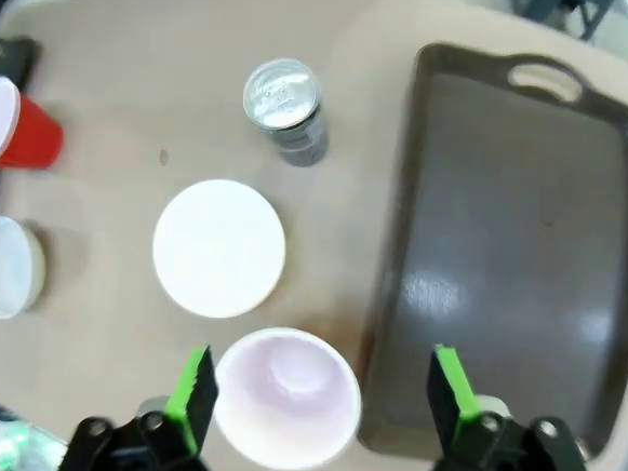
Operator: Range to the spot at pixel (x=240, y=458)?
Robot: 34 cm.
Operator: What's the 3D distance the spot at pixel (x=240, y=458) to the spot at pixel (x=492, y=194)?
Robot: 36 cm.
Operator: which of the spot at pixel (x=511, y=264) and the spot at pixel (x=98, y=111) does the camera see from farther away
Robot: The spot at pixel (x=98, y=111).
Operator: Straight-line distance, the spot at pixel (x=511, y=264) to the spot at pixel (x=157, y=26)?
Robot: 47 cm.
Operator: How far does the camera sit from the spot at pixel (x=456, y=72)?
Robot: 35 cm.
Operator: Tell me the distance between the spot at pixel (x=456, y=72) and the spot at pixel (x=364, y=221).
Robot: 18 cm.
